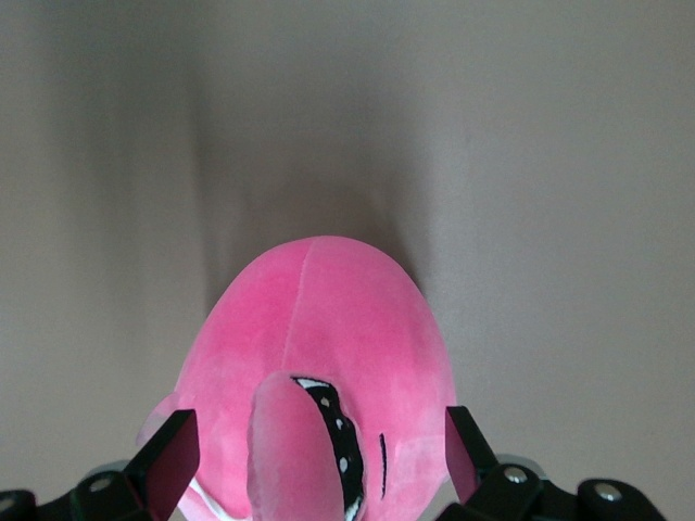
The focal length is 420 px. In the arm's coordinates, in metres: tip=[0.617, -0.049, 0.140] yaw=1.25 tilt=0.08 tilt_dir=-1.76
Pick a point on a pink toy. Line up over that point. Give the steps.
Pink toy: at (317, 382)
Spot straight below the gripper: (322, 415)
Offset right in the image ≈ -0.002 m
Offset up in the image ≈ 0.012 m
Image right, in the arm's axes = (cos(yaw), sin(yaw)) = (cos(1.25), sin(1.25)) = (0.315, 0.949)
Image up, in the arm's axes = (-sin(yaw), cos(yaw)) = (-0.949, 0.315)
Move = offset right × image right + offset up × image up = -0.002 × (0.315, 0.949) + 0.012 × (-0.949, 0.315) = (-0.012, 0.002) m
Goal = tip + move = (0.617, -0.049) + (-0.012, 0.002) = (0.605, -0.047) m
Distance to move = √((-0.012)² + 0.002²) = 0.012 m
Lined up already (within 0.02 m)? 0.012 < 0.02, so yes
